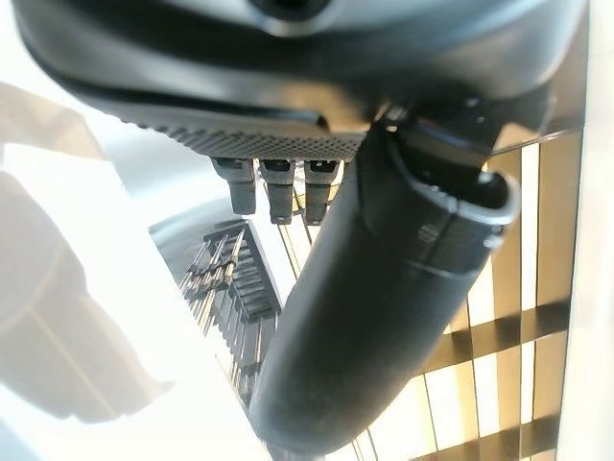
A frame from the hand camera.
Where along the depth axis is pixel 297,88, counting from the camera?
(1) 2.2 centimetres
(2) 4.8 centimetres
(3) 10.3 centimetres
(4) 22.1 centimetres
(2)
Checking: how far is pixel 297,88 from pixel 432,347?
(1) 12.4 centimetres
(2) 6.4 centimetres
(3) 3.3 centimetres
(2)
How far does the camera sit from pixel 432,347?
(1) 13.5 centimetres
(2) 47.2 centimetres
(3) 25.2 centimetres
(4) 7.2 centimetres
(4)
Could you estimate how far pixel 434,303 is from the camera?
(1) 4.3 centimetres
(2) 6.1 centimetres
(2)
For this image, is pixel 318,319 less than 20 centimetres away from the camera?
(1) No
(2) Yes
(2)
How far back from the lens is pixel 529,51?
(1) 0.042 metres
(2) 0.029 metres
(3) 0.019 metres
(1)
